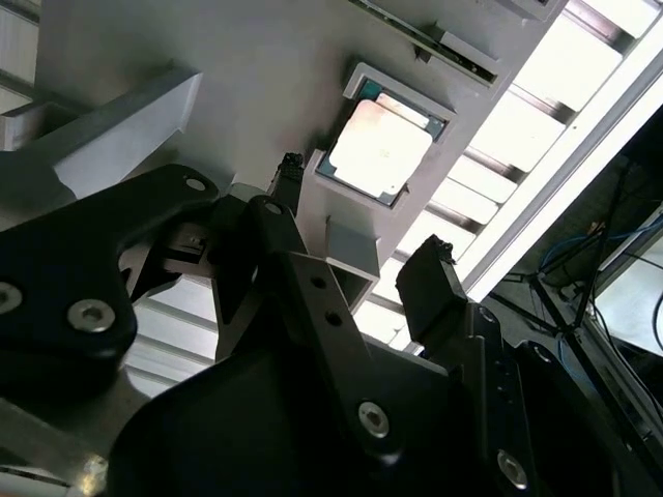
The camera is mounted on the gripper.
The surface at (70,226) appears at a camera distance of 3.0 inches.
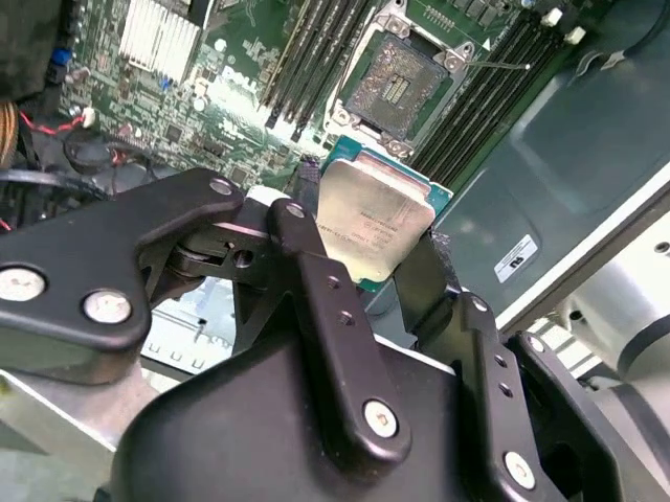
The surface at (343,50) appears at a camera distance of 11.2 inches.
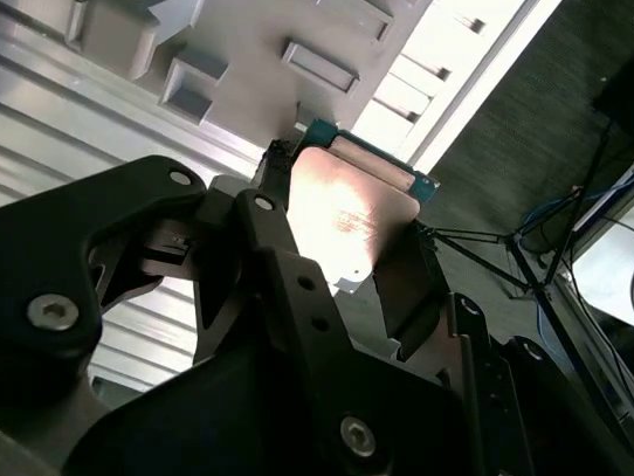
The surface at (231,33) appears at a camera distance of 13.2 inches.
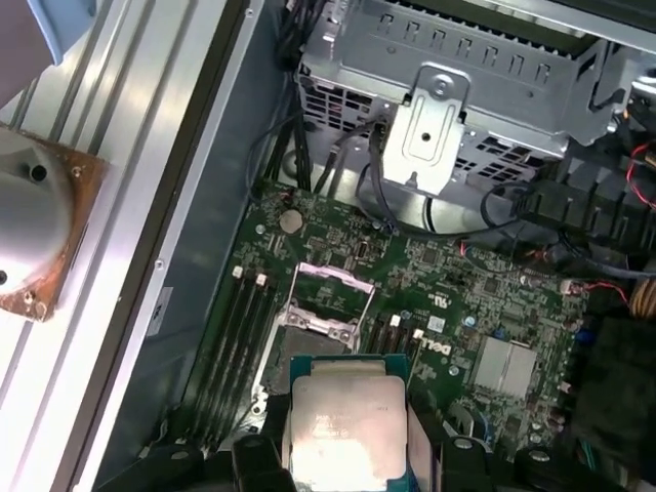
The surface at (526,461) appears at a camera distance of 4.1 inches.
